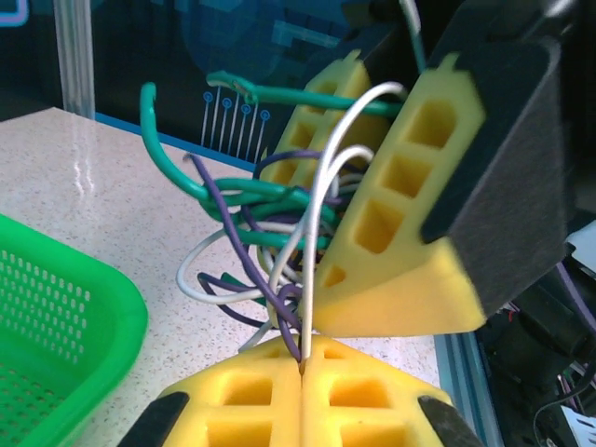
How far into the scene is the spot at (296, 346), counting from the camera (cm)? about 8.0 cm
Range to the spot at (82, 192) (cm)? about 47.4 cm
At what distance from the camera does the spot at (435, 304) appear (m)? about 0.071 m
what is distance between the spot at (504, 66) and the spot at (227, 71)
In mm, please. about 627 mm
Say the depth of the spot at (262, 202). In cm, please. about 8.7 cm
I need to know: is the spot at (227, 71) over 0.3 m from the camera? yes
